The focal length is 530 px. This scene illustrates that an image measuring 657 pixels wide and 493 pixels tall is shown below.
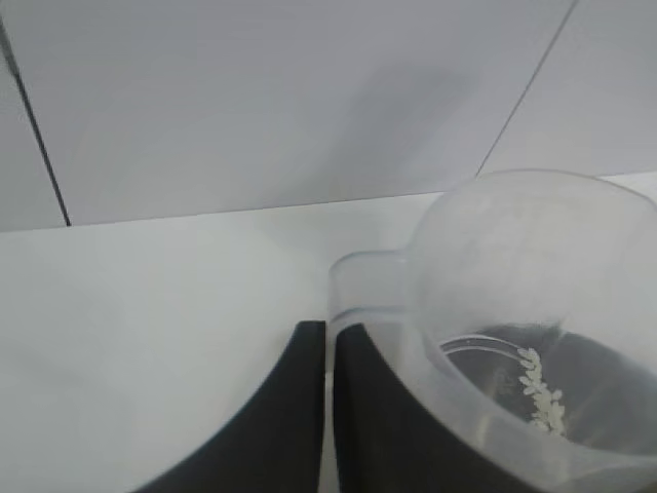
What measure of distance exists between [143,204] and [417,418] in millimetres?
412

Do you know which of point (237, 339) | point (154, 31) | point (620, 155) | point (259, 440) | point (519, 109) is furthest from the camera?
point (620, 155)

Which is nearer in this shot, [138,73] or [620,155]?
[138,73]

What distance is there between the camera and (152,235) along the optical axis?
1.484 feet

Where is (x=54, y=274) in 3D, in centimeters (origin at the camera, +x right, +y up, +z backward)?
(-21.9, -3.5, -41.1)

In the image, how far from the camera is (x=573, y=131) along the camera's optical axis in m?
0.529

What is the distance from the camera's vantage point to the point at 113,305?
40.3cm

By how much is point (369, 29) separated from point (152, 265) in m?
0.251

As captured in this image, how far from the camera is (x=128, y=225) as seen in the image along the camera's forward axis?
45.5cm

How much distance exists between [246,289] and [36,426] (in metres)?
0.171

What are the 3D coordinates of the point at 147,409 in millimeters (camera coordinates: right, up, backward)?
(-128, -122, -357)

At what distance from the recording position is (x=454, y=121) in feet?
1.541

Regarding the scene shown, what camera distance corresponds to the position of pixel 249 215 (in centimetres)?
48.6

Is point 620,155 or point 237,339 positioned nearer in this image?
point 237,339

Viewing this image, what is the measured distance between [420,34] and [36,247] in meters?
0.341

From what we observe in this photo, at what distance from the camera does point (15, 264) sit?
0.410 metres

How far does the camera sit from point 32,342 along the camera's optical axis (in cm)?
37.2

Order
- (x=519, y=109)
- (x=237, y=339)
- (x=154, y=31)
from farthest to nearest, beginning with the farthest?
(x=519, y=109)
(x=237, y=339)
(x=154, y=31)

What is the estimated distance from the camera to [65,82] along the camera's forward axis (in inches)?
13.11

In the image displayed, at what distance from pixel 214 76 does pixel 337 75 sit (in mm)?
90

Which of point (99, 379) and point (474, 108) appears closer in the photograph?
point (99, 379)

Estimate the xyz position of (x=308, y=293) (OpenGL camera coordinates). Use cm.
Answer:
(-2.3, -5.3, -44.0)
